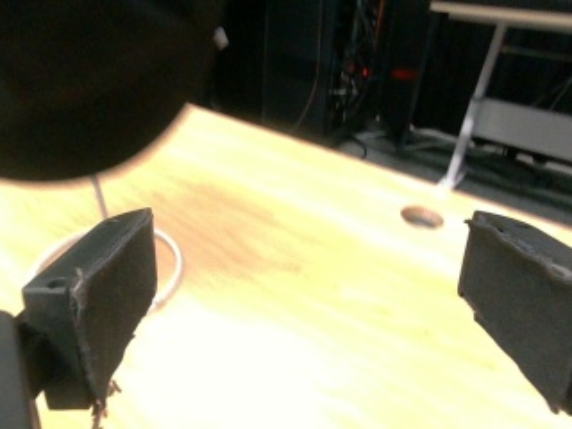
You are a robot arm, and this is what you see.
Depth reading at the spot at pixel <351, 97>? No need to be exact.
Approx. 2080 millimetres.

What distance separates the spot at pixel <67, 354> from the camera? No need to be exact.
Approx. 63 millimetres.

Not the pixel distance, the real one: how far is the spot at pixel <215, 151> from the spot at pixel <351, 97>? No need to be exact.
Approx. 1647 millimetres.

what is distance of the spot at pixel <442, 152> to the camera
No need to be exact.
Approx. 2121 millimetres.

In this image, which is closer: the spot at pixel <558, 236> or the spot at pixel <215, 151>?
The spot at pixel <558, 236>.

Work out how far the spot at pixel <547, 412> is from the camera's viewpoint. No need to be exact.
Approx. 277 millimetres.

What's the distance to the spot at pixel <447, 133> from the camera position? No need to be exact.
Approx. 2150 millimetres.

